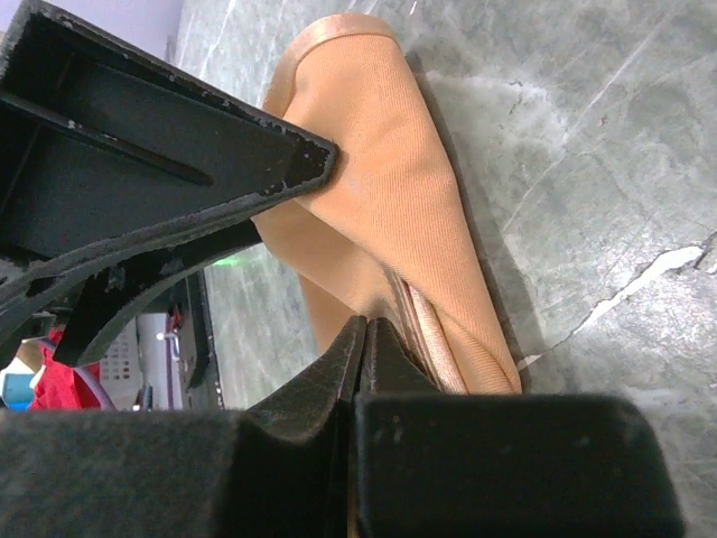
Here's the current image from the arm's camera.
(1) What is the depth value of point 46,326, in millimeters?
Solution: Approximately 191 mm.
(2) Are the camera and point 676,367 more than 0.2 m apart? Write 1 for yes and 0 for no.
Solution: 0
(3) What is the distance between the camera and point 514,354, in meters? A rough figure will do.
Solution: Approximately 0.11 m.
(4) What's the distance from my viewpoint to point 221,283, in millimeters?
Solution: Approximately 361 mm.
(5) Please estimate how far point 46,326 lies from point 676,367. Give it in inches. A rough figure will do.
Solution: Approximately 8 in.
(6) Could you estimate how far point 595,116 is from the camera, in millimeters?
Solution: Approximately 95 mm.
